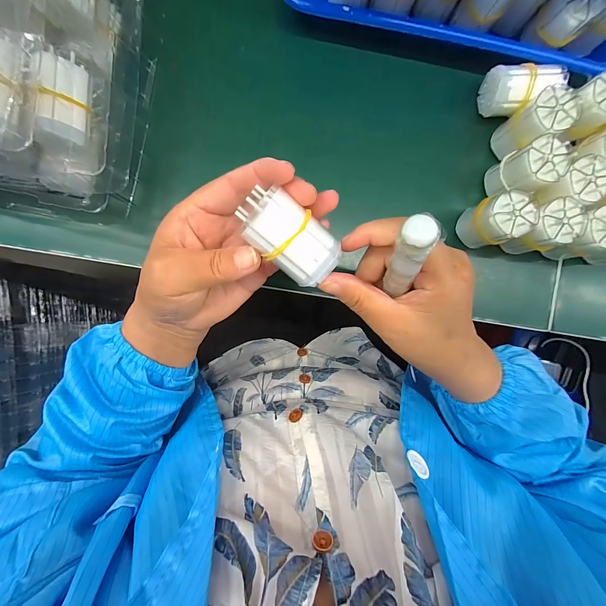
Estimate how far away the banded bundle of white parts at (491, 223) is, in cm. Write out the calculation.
Edges: (457, 236), (535, 205)
Real span ≈ 7.6 cm
Span in the image = √((535 − 457)² + (236 − 205)²) = 84 px
Focal length ≈ 300 px
Distance = focal length × real span / span in the image = 300 × 7.6 / 84 = 27.1 cm
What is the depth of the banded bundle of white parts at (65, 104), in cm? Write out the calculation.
Edges: (64, 57), (62, 139)
Real span ≈ 5.9 cm
Span in the image = √((64 − 62)² + (139 − 57)²) = 82 px
Distance = focal length × real span / span in the image = 300 × 5.9 / 82 = 21.6 cm
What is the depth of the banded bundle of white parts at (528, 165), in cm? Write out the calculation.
Edges: (486, 195), (572, 146)
Real span ≈ 8.8 cm
Span in the image = √((572 − 486)² + (195 − 146)²) = 99 px
Distance = focal length × real span / span in the image = 300 × 8.8 / 99 = 26.7 cm
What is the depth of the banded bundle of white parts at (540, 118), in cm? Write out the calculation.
Edges: (497, 157), (575, 93)
Real span ≈ 9.1 cm
Span in the image = √((575 − 497)² + (157 − 93)²) = 101 px
Distance = focal length × real span / span in the image = 300 × 9.1 / 101 = 27.0 cm
